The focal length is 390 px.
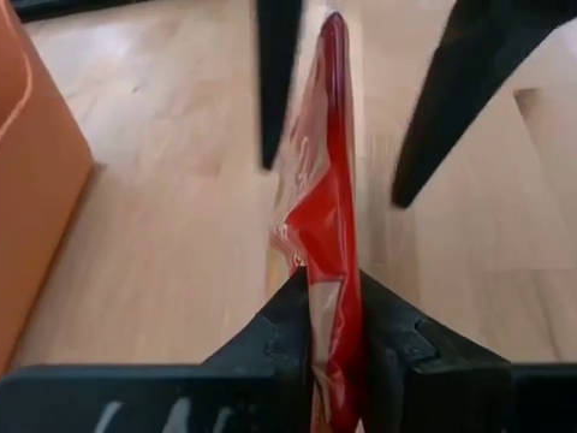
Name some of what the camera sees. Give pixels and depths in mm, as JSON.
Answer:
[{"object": "popcorn bag", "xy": [325, 229], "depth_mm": 87}]

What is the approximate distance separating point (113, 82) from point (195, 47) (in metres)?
0.083

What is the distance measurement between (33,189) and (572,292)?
271mm

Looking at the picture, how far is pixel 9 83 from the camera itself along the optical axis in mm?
263

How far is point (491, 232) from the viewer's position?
0.621 feet

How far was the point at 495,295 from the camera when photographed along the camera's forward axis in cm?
17.0

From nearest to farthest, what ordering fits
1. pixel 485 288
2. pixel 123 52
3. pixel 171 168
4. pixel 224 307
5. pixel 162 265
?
1. pixel 485 288
2. pixel 224 307
3. pixel 162 265
4. pixel 171 168
5. pixel 123 52

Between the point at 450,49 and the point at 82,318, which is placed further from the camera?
the point at 82,318

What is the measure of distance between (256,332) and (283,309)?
0.036 feet

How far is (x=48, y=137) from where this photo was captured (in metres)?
0.228

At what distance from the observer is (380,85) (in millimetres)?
279

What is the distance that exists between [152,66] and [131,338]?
0.270 meters

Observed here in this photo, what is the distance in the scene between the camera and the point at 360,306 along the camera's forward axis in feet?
0.261

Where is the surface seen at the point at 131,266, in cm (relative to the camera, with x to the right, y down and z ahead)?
(-8.9, 2.8, 22.2)

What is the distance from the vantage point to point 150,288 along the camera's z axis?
8.27 inches

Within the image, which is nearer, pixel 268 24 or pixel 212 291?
pixel 268 24

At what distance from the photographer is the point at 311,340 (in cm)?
7.2

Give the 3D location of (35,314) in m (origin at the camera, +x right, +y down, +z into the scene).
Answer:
(-0.140, 0.054, 0.214)
